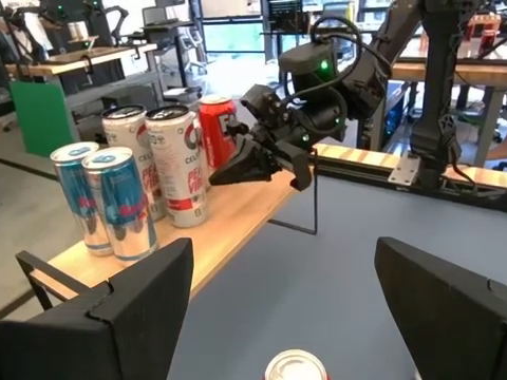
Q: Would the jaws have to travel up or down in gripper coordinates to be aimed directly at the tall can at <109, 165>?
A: Down.
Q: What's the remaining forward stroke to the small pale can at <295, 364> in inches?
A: 5.3 inches.
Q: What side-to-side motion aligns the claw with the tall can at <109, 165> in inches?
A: 6.0 inches left.
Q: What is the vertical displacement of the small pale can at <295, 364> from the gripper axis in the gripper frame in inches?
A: 7.5 inches down.
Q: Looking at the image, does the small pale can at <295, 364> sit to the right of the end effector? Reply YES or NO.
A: YES.
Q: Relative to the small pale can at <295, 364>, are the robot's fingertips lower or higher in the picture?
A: Higher.
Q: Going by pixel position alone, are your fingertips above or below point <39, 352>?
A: Above.
